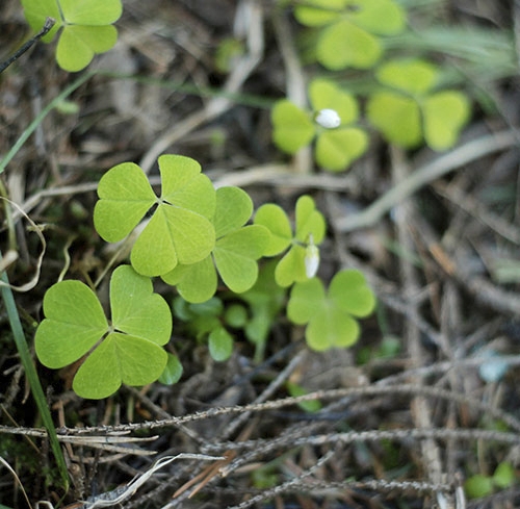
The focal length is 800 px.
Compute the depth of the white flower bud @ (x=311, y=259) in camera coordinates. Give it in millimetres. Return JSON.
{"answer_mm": 241}
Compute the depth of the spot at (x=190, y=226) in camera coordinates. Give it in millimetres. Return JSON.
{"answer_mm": 227}
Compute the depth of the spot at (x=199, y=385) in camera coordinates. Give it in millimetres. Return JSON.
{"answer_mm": 251}
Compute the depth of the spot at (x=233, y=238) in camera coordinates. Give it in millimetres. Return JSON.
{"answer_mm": 237}
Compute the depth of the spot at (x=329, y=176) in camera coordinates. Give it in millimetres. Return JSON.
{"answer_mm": 306}
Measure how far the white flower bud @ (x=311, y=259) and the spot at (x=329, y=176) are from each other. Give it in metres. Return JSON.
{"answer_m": 0.073}
